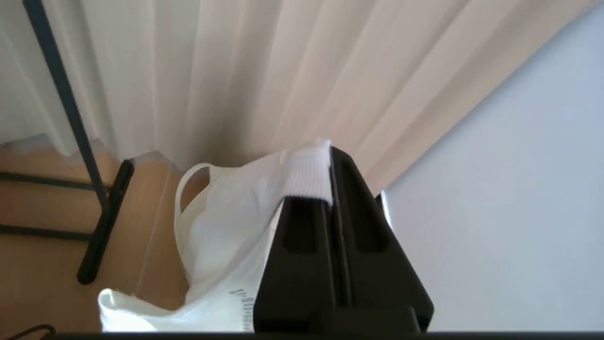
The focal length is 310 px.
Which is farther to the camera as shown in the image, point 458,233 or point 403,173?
point 403,173

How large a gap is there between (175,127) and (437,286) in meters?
0.94

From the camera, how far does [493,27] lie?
69.5 cm

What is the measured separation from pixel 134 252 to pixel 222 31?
69.5 cm

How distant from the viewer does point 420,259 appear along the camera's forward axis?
1008mm

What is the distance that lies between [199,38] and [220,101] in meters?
0.23

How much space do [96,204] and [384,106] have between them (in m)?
0.95

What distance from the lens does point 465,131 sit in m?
0.92

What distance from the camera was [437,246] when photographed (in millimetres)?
950

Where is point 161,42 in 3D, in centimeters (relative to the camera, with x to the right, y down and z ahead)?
(-35.1, -31.7, 75.9)

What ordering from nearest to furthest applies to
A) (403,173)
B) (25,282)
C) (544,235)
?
1. (544,235)
2. (25,282)
3. (403,173)

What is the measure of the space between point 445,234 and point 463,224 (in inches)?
2.88

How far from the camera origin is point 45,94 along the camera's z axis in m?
0.81

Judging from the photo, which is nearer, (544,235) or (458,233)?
(544,235)

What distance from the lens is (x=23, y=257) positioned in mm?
837

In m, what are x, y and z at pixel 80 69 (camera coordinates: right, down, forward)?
(-0.602, -0.275, 0.823)

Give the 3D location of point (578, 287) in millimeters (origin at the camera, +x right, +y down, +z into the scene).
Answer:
(524, 222, 586)

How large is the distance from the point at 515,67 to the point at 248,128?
71.9 centimetres

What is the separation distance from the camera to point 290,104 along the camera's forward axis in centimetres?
89.7

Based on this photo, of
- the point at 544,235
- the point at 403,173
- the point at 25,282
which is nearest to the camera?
the point at 544,235

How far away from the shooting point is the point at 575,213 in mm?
614

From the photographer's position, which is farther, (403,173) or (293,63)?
(403,173)

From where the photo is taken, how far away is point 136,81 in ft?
2.75
